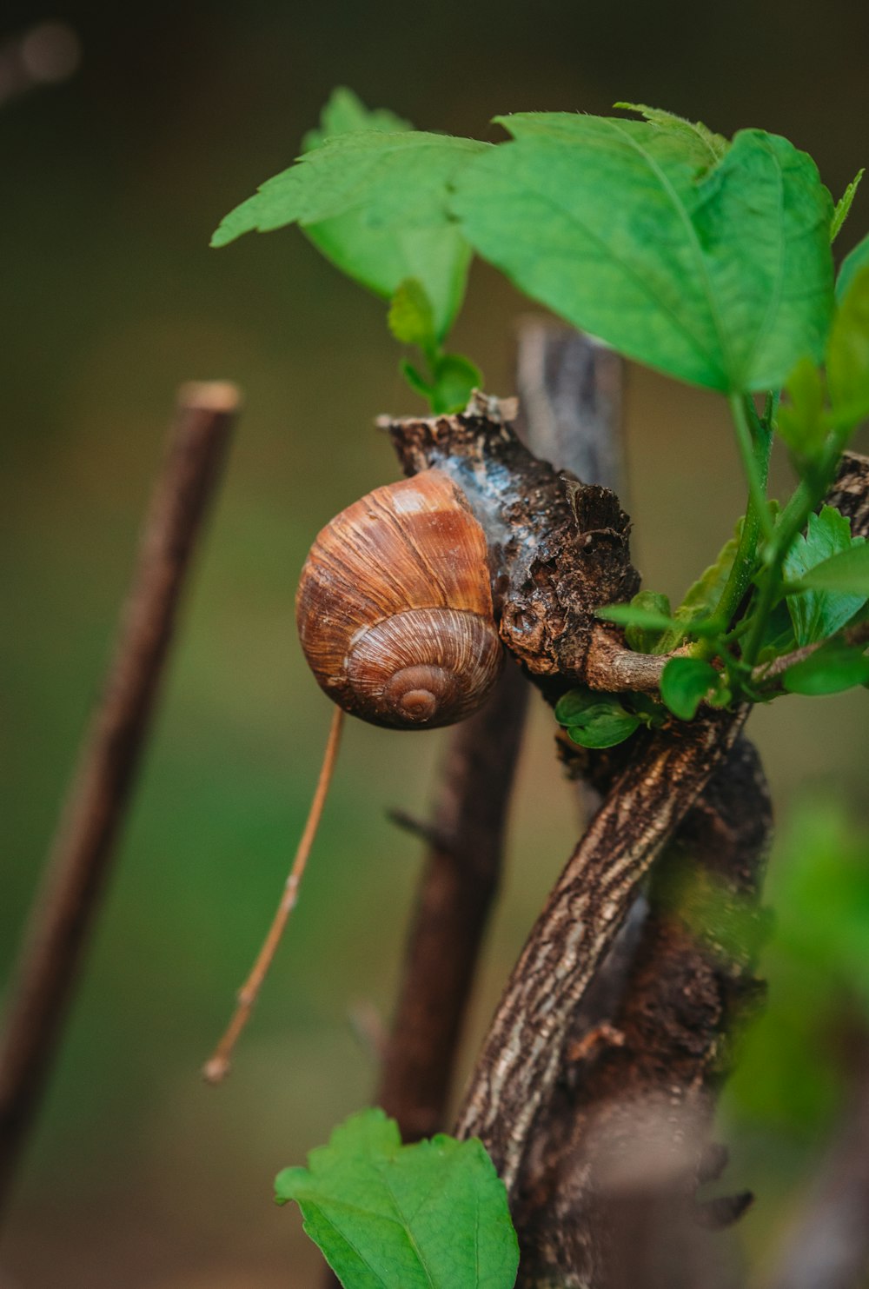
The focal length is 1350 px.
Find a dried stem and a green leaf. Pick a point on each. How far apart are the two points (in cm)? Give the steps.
Dried stem: pixel (584, 931), depth ≈ 21.2 cm
Green leaf: pixel (661, 242), depth ≈ 17.6 cm
Gap in the image plane ≈ 9.8 cm
Depth gap = 21.2 - 17.6 = 3.6 cm
Total distance = sqrt(gap in the image plane^2 + depth gap^2) = sqrt(9.8^2 + 3.6^2) = 10.4 cm
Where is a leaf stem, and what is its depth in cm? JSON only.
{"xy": [757, 503], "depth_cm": 17.6}
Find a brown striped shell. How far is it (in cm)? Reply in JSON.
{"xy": [401, 606], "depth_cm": 21.6}
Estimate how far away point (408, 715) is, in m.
0.220
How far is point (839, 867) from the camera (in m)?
0.132
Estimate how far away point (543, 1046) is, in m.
0.217
